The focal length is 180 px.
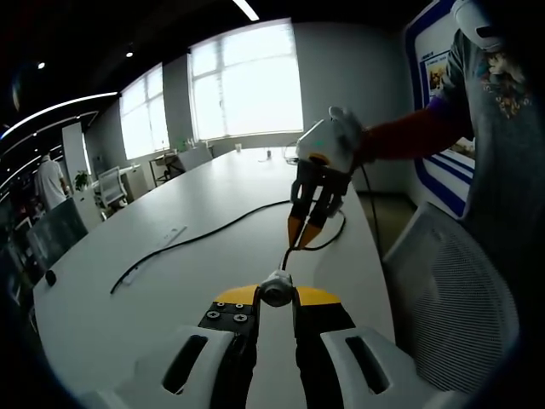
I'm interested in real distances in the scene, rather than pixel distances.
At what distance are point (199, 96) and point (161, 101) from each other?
115.5 centimetres

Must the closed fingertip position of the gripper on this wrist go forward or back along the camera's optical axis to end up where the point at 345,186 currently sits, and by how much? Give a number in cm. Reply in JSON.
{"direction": "forward", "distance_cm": 12.7}

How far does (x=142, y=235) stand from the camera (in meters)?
0.52

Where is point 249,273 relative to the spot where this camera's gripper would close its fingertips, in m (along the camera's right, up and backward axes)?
(-0.060, -0.084, -0.248)

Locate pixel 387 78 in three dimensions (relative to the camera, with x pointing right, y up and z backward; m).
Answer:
(1.431, 1.622, -1.533)

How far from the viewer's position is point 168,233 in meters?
0.52

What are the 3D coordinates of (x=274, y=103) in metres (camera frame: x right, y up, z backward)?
(-0.014, 1.431, -2.233)

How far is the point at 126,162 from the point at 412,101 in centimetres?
621.2

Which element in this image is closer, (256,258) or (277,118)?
(256,258)

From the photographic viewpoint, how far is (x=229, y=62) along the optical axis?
2.08 metres

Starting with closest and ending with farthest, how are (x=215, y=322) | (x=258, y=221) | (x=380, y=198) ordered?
(x=215, y=322), (x=258, y=221), (x=380, y=198)

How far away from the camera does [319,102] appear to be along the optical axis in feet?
6.51

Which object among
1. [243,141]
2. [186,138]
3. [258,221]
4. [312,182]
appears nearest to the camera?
[312,182]

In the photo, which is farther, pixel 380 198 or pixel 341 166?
pixel 380 198

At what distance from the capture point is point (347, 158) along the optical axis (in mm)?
205

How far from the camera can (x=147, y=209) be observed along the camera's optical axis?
2.394 feet

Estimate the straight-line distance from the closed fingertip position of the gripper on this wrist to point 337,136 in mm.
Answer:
171

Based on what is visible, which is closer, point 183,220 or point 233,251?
point 233,251

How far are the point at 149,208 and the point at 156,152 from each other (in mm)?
3406

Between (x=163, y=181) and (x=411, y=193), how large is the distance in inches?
164.76

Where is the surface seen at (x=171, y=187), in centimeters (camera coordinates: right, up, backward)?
(-65.4, 11.5, -99.8)

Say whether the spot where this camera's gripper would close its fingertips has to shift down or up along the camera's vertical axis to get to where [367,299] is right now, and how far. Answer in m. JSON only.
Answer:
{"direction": "down", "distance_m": 0.112}

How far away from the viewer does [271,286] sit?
0.368 ft

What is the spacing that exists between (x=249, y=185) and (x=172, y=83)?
131.99 inches

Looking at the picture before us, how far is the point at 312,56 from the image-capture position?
1.71m

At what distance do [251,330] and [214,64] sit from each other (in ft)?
10.84

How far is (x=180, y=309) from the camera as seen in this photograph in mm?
272
